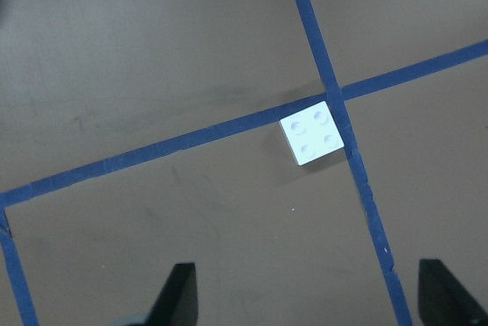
For alignment with the block, would you move the gripper left or right?
right
Still short of the block after the jaws advance 25 centimetres straight ahead?
no
Relative to the claw's center line in the wrist camera, how far up or down is the block? Roughly is fine. Don't use digits.
up: four centimetres
